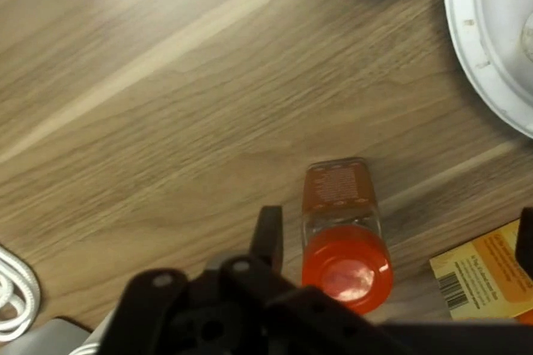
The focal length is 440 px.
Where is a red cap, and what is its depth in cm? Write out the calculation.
Location: (347, 265)
Edge pixels: (308, 243), (391, 286)
Apparent size = sqrt((391 - 308)^2 + (286 - 243)^2) = 93 px
True size: about 4.4 cm
Distance = focal length * true size / apparent size = 440 * 4.4 / 93 = 20.8 cm
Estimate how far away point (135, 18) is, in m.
0.270
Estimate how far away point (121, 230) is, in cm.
32.3
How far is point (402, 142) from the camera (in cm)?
29.5
